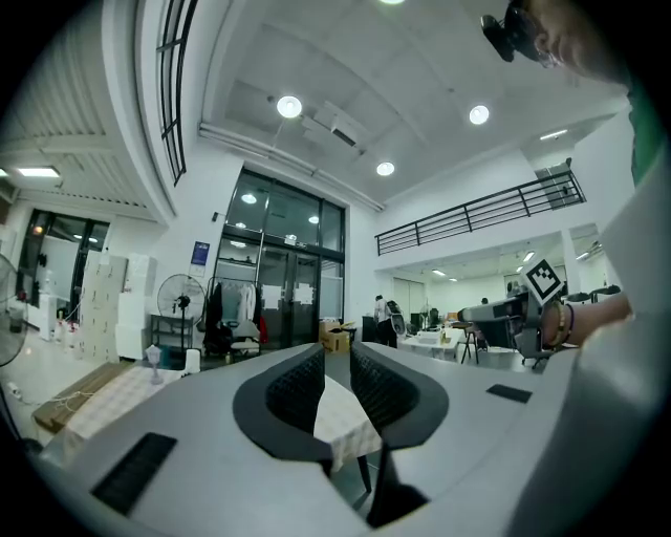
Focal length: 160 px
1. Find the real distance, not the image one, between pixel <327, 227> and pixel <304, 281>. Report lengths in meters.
roughly 2.020 m
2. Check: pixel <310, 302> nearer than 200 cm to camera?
no
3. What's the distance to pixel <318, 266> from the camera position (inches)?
roughly 180.0 in
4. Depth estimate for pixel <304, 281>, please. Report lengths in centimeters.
roughly 425.9 cm
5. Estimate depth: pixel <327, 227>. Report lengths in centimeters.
roughly 515.5 cm
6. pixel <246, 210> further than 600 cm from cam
no
